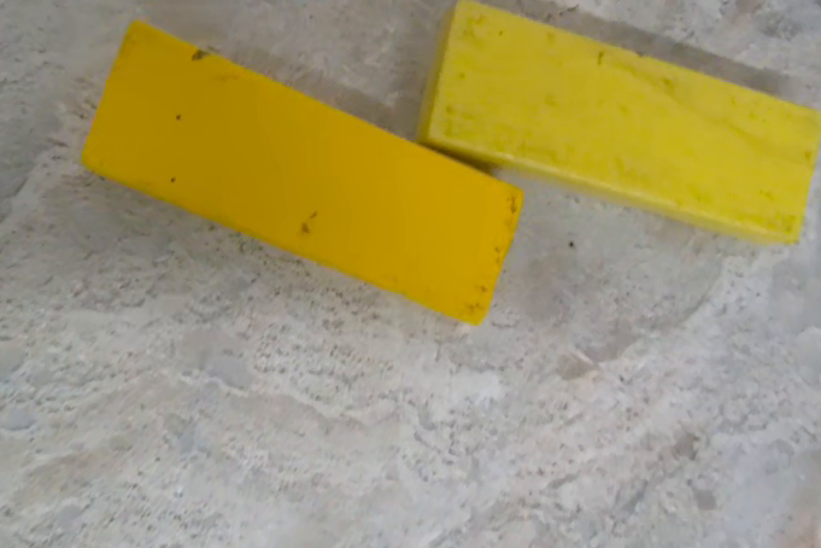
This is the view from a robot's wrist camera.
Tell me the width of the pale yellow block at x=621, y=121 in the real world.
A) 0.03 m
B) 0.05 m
A
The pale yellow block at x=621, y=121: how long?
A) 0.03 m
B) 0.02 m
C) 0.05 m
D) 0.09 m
D
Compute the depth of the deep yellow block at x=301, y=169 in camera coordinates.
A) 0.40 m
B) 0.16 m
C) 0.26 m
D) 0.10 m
B
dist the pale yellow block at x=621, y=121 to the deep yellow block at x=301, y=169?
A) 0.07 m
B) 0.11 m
A
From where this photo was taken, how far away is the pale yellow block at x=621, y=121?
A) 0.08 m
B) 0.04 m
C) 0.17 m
C
